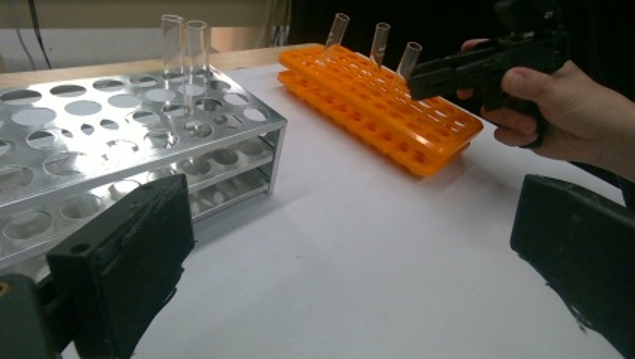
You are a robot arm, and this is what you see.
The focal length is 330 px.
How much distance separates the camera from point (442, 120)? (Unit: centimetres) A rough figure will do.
36 cm
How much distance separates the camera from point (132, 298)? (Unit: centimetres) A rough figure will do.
6 cm
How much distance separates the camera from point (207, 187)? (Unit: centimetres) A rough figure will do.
23 cm
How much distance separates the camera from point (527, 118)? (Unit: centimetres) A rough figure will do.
31 cm
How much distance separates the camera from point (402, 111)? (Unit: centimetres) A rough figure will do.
36 cm
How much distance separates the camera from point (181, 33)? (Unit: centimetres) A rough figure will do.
23 cm
